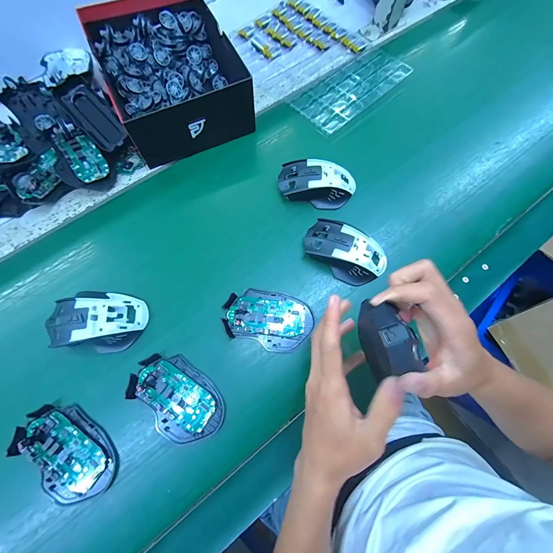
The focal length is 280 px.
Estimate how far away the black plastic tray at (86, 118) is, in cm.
42.3
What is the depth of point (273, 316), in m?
0.358
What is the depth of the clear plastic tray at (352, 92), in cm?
49.7
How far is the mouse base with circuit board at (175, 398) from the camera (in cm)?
32.9
